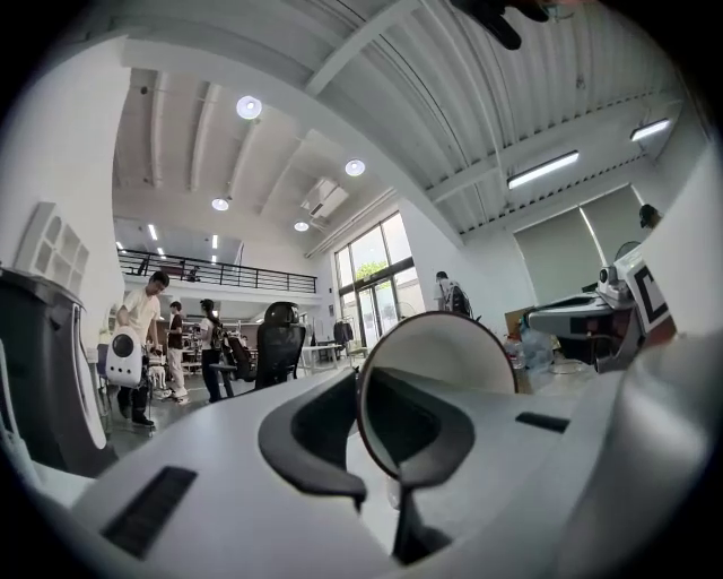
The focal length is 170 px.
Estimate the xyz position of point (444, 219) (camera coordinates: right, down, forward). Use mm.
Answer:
(1363, -1084, 2486)

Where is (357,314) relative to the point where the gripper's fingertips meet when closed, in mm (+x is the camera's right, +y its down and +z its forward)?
(-112, 995, 6146)

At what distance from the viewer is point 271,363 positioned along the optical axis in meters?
1.013

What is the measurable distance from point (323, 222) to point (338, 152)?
2859 mm

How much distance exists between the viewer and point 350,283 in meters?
6.671

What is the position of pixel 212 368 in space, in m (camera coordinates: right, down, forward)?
(-1.017, 0.562, 0.888)

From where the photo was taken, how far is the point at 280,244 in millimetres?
6646

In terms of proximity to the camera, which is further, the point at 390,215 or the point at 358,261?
the point at 358,261

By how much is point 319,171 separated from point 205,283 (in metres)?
5.081

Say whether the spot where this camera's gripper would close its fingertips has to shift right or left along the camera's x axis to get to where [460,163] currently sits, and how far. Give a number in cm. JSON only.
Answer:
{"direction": "right", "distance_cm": 128.1}

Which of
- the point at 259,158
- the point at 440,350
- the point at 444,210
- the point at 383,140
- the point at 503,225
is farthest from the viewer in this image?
the point at 259,158

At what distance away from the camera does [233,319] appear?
241.23 inches

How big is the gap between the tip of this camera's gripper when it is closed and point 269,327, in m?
1.077

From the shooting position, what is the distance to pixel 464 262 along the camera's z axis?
3552 millimetres

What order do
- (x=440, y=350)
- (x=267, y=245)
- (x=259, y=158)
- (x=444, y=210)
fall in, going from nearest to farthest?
(x=440, y=350) → (x=444, y=210) → (x=259, y=158) → (x=267, y=245)

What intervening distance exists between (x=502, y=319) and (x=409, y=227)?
332.3cm

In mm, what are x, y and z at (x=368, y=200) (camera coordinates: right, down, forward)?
(284, -2872, 5303)

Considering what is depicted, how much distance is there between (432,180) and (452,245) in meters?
2.203

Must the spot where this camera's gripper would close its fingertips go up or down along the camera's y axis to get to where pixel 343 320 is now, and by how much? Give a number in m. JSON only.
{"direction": "down", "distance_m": 1.263}

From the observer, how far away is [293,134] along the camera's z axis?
3500 mm

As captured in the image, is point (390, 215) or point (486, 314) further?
point (390, 215)

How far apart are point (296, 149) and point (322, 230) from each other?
3230mm

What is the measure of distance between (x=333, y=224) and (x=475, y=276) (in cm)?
528.6

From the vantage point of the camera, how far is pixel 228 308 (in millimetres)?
5255

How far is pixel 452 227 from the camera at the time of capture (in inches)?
112.66

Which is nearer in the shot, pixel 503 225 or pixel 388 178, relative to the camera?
pixel 388 178

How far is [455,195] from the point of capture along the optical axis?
2.352 m
